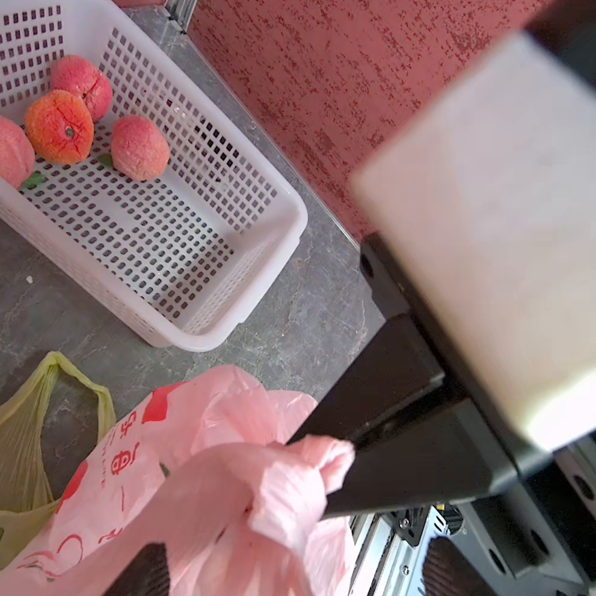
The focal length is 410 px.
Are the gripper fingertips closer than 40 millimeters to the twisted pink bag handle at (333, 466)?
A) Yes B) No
A
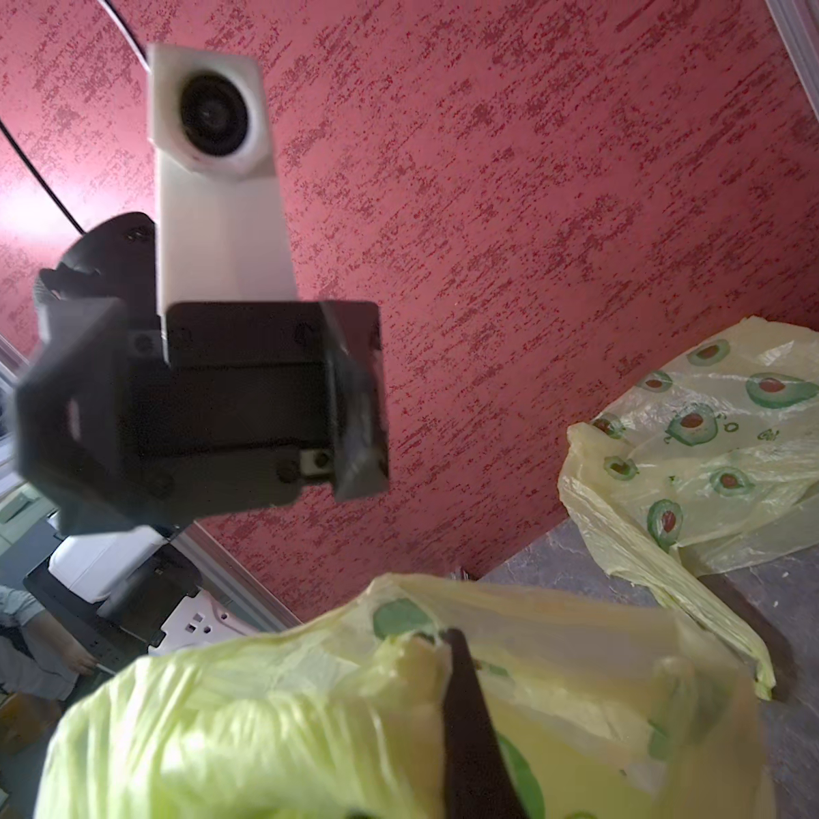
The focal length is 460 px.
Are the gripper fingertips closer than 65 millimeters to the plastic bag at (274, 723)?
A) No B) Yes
B
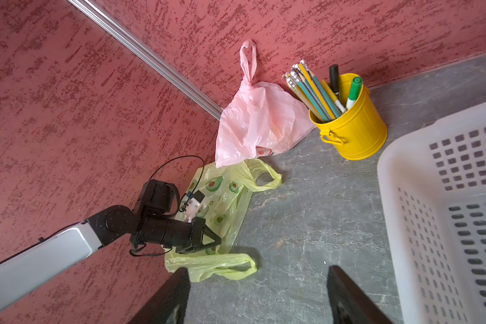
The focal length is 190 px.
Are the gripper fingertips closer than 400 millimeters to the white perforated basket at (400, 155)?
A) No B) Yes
B
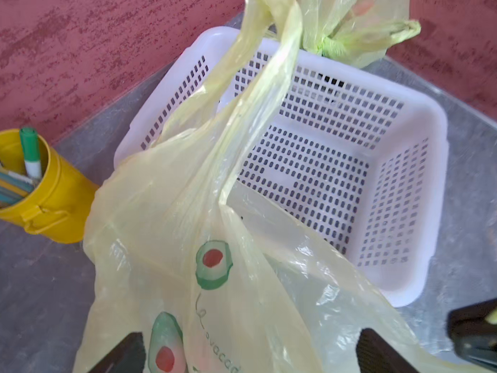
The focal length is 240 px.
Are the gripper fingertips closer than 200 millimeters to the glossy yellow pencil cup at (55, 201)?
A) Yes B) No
B
